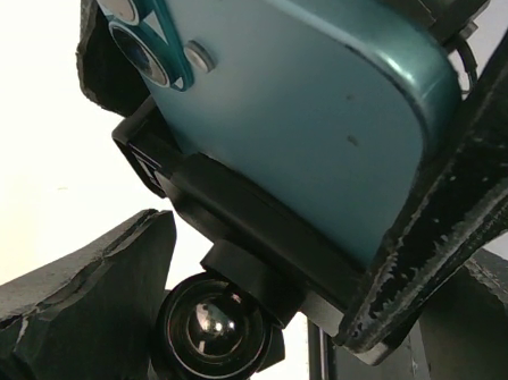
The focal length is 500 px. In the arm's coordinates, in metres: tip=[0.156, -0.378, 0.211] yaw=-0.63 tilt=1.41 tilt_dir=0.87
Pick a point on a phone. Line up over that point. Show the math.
Phone: at (305, 89)
Where the gripper would land: (178, 335)
Offset right in the picture ≈ -0.028 m (measured in the arm's xy plane; from this camera angle, the point appears right of the landing spot)
Offset up in the picture ≈ -0.016 m (measured in the arm's xy plane; from this camera angle, the point appears above the landing spot)
Picture right, in the arm's axes = (cos(yaw), sin(yaw)) = (cos(-0.63), sin(-0.63)) = (0.808, -0.589)
Picture up, in the arm's axes = (-sin(yaw), cos(yaw)) = (0.589, 0.808)
Move = offset right × picture right + offset up × picture up = -0.028 × (0.808, -0.589) + (-0.016) × (0.589, 0.808) = (-0.032, 0.004) m
Target = tip + move = (0.156, -0.378) + (-0.032, 0.004) = (0.124, -0.374) m
Distance to move = √((-0.032)² + 0.004²) = 0.032 m
Lined up before the move (within 0.02 m)? 0.032 ≥ 0.02, so no
